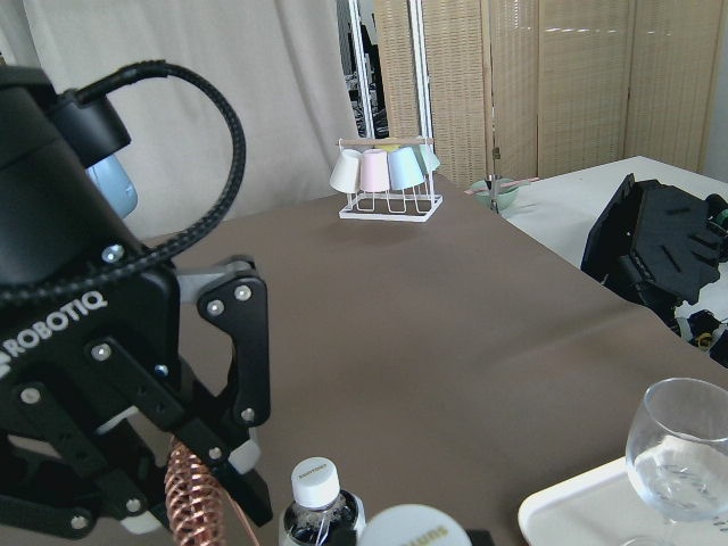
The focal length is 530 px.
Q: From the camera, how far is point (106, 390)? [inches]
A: 7.1 inches
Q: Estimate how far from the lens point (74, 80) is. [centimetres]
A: 174.0 centimetres
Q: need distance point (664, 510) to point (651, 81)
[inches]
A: 89.5 inches
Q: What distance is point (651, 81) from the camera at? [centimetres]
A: 219.4 centimetres
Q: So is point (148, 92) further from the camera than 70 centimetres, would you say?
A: Yes
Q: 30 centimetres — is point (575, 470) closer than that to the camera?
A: No
